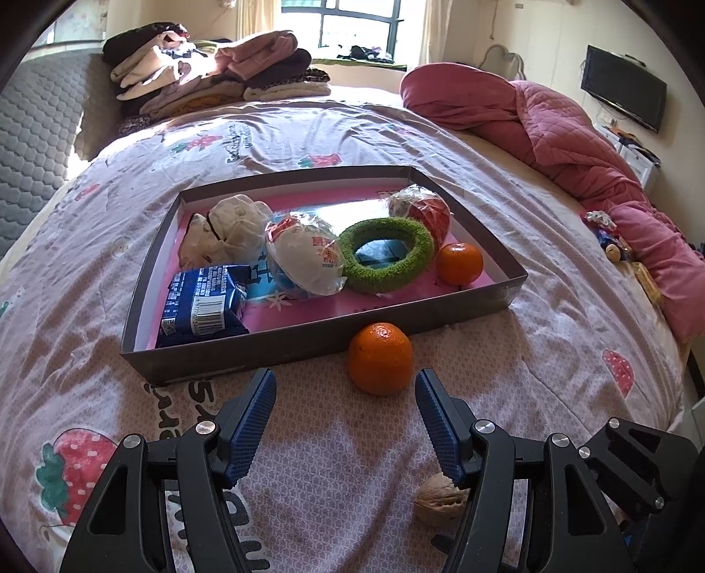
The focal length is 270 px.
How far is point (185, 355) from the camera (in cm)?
13.3
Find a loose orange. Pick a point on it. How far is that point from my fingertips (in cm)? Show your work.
Where the fingertips would meet: at (347, 373), depth ≈ 13.1 cm
Loose orange: at (380, 358), depth ≈ 13.8 cm
Forward = object depth - fingertip depth = 13.8 - 13.1 = 0.7 cm
Right of the fingertips ≈ 1.7 cm
Down from the fingertips ≈ -0.6 cm
Straight-line distance = √(forward² + right² + down²) = √(0.7² + 1.7² + (-0.6)²) = 1.9 cm
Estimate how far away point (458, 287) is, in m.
0.211
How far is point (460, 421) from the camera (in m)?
0.079
